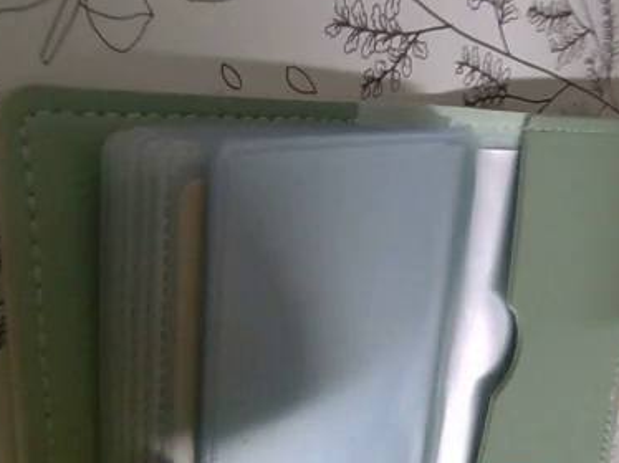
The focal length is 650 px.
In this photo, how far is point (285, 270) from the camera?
0.316ft

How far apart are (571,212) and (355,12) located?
7.7 centimetres

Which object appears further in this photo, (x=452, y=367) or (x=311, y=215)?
(x=452, y=367)

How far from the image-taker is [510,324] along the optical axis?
0.154 metres

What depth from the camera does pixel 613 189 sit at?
160mm

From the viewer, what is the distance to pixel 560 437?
0.173 meters

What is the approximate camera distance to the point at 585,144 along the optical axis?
15.2cm

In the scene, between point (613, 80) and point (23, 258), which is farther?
point (613, 80)

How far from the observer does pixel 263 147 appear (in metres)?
0.090

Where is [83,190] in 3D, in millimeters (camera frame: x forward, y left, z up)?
(88, 30, 5)

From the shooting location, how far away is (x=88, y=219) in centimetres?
8.9

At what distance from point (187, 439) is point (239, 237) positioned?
0.103ft

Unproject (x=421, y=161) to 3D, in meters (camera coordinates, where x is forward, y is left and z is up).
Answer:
(0.113, -0.020, 0.012)

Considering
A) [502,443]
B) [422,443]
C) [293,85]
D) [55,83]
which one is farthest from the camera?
[502,443]

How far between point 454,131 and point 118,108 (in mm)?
63

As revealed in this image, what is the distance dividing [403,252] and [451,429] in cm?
6.0

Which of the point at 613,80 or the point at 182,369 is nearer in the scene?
the point at 182,369

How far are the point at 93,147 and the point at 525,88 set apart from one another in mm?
100

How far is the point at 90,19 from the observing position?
84 millimetres

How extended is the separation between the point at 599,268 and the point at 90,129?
0.429ft

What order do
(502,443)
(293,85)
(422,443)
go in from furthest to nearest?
(502,443) → (422,443) → (293,85)

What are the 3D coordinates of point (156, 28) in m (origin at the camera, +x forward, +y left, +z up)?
(0.090, 0.021, 0.028)

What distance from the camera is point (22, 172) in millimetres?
83
